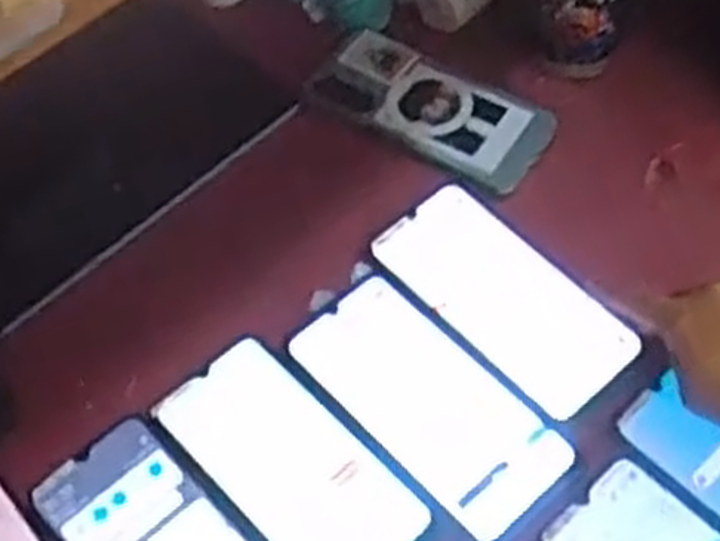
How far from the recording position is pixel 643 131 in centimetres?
77.0

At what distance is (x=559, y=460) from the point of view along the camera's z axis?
0.624 metres

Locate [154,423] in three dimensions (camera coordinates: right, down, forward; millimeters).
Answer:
(-112, 83, 648)

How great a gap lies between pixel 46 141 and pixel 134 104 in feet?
0.241

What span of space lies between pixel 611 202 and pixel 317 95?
0.209m

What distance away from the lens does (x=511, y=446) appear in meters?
0.632

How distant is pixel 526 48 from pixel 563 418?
289mm

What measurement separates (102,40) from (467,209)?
0.973ft

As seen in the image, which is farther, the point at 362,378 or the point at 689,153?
the point at 689,153

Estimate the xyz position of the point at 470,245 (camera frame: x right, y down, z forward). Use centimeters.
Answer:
(6.7, -1.5, 70.5)

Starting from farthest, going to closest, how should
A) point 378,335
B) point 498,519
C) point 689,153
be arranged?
point 689,153
point 378,335
point 498,519

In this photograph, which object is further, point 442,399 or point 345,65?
point 345,65

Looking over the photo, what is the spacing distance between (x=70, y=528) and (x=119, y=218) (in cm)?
28.0

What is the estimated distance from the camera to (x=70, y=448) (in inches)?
25.38

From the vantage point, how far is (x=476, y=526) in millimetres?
607

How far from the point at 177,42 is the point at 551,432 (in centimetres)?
41.7

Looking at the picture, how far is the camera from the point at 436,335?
0.673 m

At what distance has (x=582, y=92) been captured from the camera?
0.787m

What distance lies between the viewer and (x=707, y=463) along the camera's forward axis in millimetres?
616

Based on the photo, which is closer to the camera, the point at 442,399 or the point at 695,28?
the point at 442,399

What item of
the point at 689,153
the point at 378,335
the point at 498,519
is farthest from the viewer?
the point at 689,153

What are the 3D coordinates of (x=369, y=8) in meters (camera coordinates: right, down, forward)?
(0.007, -0.181, 0.796)

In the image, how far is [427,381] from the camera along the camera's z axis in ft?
2.153
